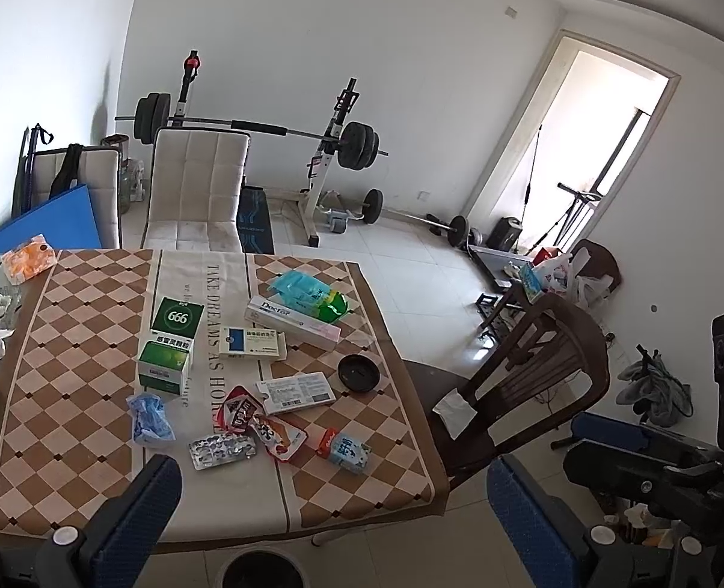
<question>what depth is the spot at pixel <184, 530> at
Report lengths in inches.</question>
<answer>16 inches.</answer>
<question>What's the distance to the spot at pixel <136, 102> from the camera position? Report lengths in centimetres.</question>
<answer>185 centimetres.</answer>
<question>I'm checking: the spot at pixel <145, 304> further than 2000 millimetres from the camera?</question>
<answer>Nope.</answer>
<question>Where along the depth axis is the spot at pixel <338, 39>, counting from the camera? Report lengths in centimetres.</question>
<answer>203 centimetres.</answer>
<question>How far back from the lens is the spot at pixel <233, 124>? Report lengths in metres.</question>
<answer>1.94 metres.</answer>
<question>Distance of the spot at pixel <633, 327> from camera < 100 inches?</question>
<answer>Yep.</answer>
